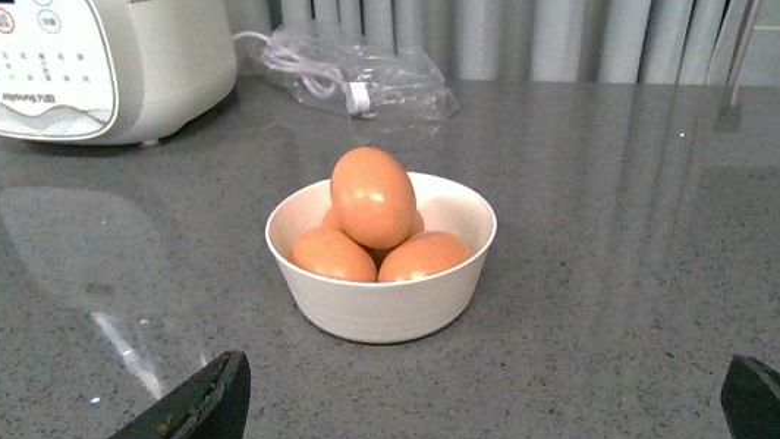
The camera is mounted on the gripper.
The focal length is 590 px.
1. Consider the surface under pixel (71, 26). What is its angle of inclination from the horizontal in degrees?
Approx. 89 deg
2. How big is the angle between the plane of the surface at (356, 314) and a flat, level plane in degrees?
Approx. 75 deg
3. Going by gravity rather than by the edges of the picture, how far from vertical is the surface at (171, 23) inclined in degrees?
Approx. 1 deg
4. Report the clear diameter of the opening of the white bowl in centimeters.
Approx. 11 centimeters
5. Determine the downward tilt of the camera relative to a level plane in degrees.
Approx. 29 deg
